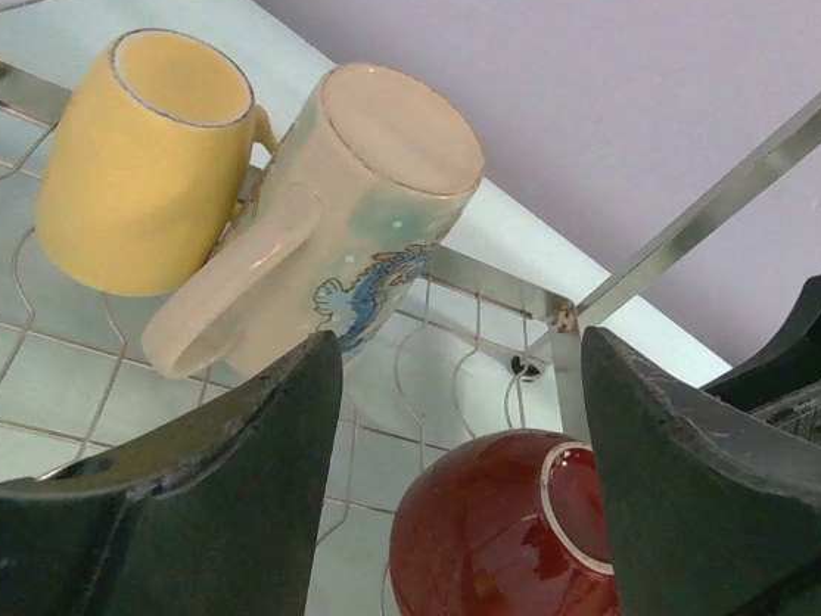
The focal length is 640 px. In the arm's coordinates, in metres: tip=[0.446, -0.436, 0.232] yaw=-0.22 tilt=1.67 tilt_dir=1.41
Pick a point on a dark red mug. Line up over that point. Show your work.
Dark red mug: pixel (498, 523)
Going straight down, the gripper lands at: (216, 609)
Gap right in the image ≈ 0.081 m
Gap up in the image ≈ 0.016 m
Image right, in the arm's axes = (cos(yaw), sin(yaw)) = (cos(-0.22), sin(-0.22)) = (0.976, -0.218)
Image up, in the arm's axes = (-sin(yaw), cos(yaw)) = (0.218, 0.976)
Move = gap right × image right + gap up × image up = 0.081 × (0.976, -0.218) + 0.016 × (0.218, 0.976) = (0.083, -0.002) m
New position = tip + move = (0.446, -0.436) + (0.083, -0.002) = (0.529, -0.438) m
Distance to move = √(0.083² + (-0.002)²) = 0.083 m
Lined up before moving (within 0.02 m)? 0.083 ≥ 0.02, so no
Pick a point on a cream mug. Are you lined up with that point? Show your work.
Cream mug: pixel (363, 192)
Going straight down, the gripper lands at: (216, 609)
Gap right in the image ≈ -0.016 m (as if seen from straight overhead; perspective puts the point's pixel right of the landing spot)
Gap up in the image ≈ 0.099 m
Image right, in the arm's axes = (cos(yaw), sin(yaw)) = (cos(-0.22), sin(-0.22)) = (0.976, -0.218)
Image up, in the arm's axes = (-sin(yaw), cos(yaw)) = (0.218, 0.976)
Move = gap right × image right + gap up × image up = -0.016 × (0.976, -0.218) + 0.099 × (0.218, 0.976) = (0.006, 0.100) m
New position = tip + move = (0.446, -0.436) + (0.006, 0.100) = (0.452, -0.336) m
Distance to move = √(0.006² + 0.100²) = 0.100 m
Lined up (within 0.02 m)? 0.100 ≥ 0.02, so no
